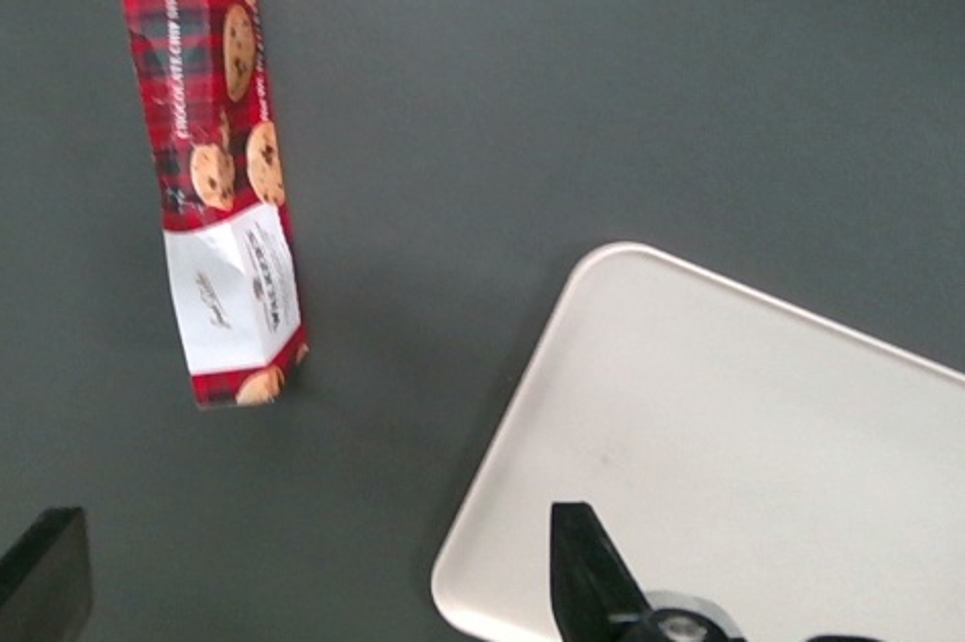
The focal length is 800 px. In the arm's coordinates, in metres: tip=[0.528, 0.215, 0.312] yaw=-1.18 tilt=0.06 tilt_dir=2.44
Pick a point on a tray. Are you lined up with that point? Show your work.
Tray: at (775, 467)
Spot straight below the gripper: (374, 244)
Error right in the picture ≈ 0.241 m
Error up in the picture ≈ -0.136 m
Picture right, in the arm's axes = (cos(yaw), sin(yaw)) = (cos(-1.18), sin(-1.18)) = (0.381, -0.925)
Picture up, in the arm's axes = (-sin(yaw), cos(yaw)) = (0.925, 0.381)
Move = error right * picture right + error up * picture up = 0.241 * (0.381, -0.925) + (-0.136) * (0.925, 0.381) = (-0.034, -0.275) m
Target = tip + move = (0.528, 0.215) + (-0.034, -0.275) = (0.494, -0.060) m
Distance to move = sqrt((-0.034)^2 + (-0.275)^2) = 0.277 m
Lined up (within 0.02 m)? 0.277 >= 0.02, so no
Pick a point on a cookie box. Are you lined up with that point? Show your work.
Cookie box: at (209, 156)
Spot straight below the gripper: (374, 244)
Error right in the picture ≈ -0.072 m
Error up in the picture ≈ 0.058 m
Picture right, in the arm's axes = (cos(yaw), sin(yaw)) = (cos(-1.18), sin(-1.18)) = (0.381, -0.925)
Picture up, in the arm's axes = (-sin(yaw), cos(yaw)) = (0.925, 0.381)
Move = error right * picture right + error up * picture up = -0.072 * (0.381, -0.925) + 0.058 * (0.925, 0.381) = (0.026, 0.089) m
Target = tip + move = (0.528, 0.215) + (0.026, 0.089) = (0.554, 0.304) m
Distance to move = sqrt(0.026^2 + 0.089^2) = 0.093 m
Lined up (within 0.02 m)? 0.093 >= 0.02, so no
